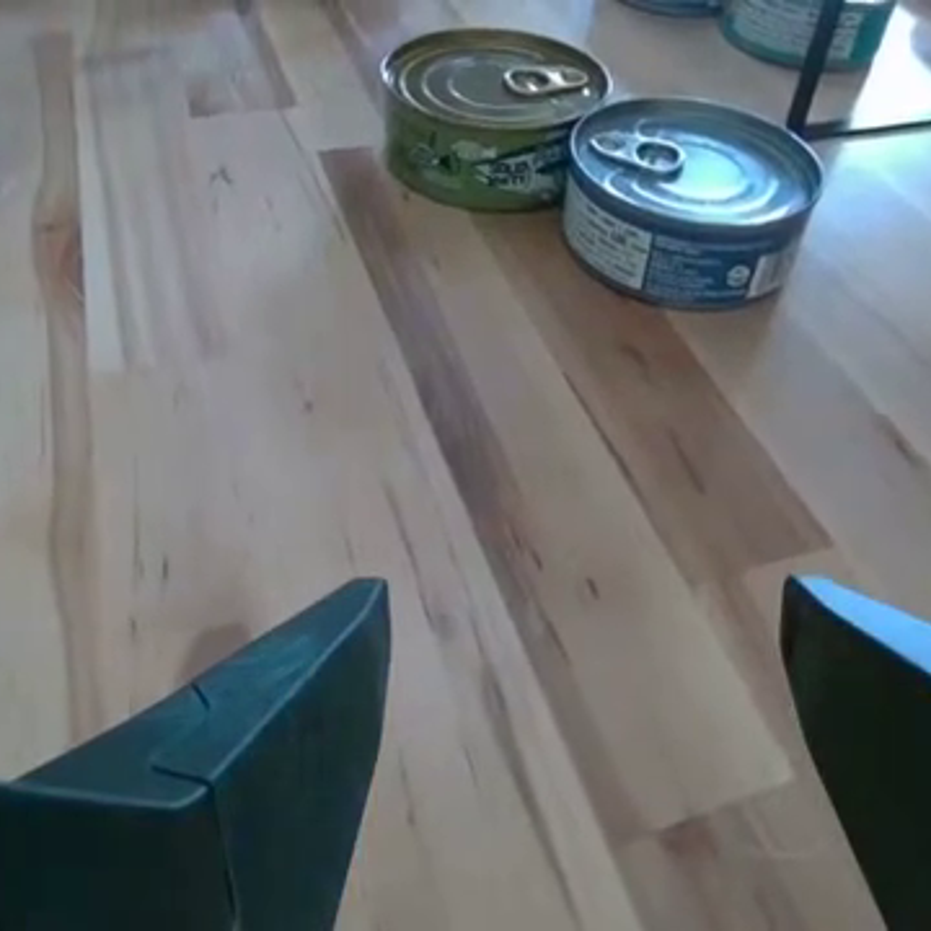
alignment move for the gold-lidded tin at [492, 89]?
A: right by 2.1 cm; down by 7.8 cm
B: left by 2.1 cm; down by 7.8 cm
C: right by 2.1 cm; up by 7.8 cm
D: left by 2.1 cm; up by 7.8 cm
D
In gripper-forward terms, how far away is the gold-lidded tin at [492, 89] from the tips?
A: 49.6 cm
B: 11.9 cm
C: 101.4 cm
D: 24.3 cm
D
